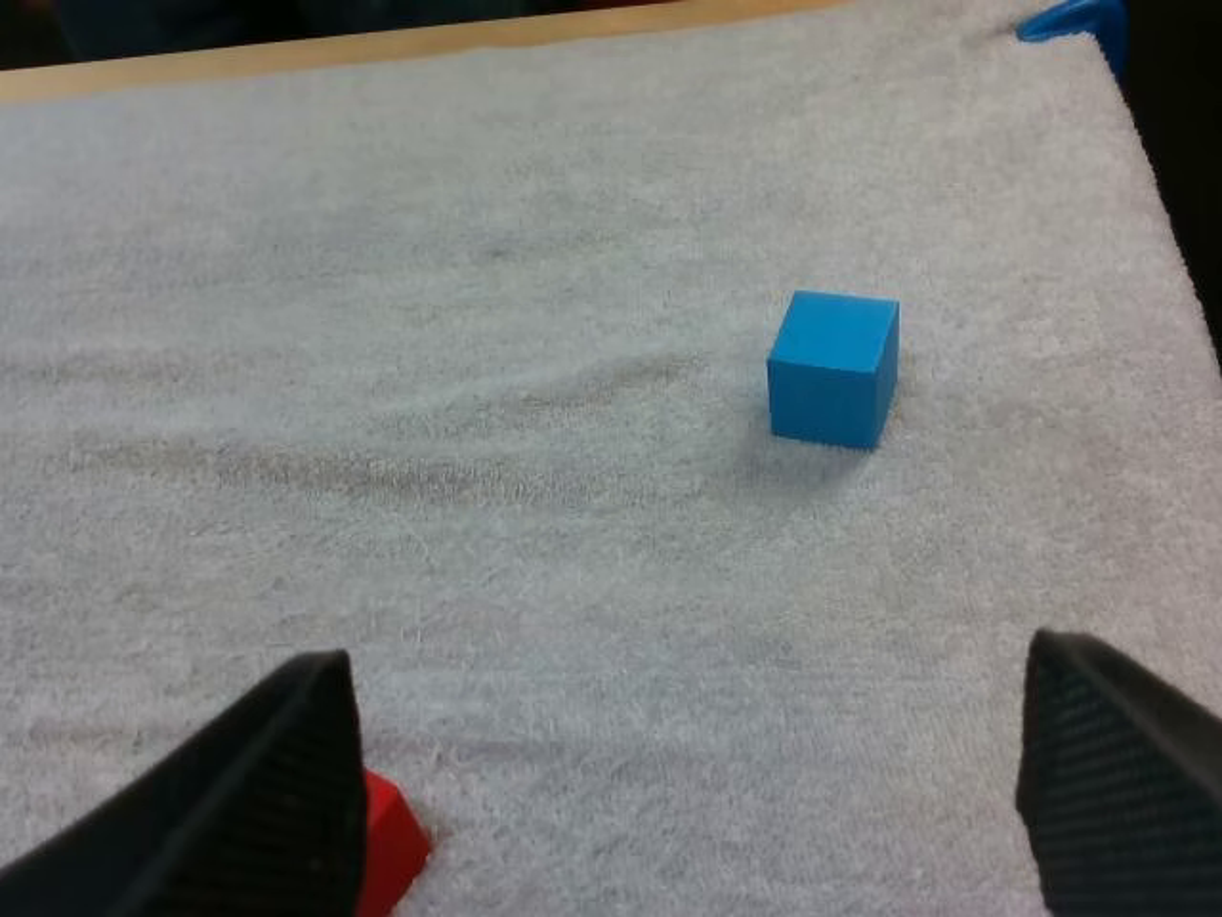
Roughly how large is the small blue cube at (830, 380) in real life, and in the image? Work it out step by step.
Real span ≈ 5.4 cm
Endpoints: (824, 442), (840, 297)
Span in pixels = √((840 - 824)² + (442 - 297)²) = 146 px
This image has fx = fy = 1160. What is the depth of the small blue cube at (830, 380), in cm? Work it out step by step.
Depth = focal length × real span / span in pixels = 1160 × 5.4 / 146 = 42.9 cm
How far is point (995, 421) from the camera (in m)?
0.434
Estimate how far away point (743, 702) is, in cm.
36.7
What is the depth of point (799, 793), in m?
0.344
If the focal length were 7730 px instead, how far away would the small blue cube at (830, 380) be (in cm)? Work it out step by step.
Depth = focal length × real span / span in pixels = 7730 × 5.4 / 146 = 285.9 cm
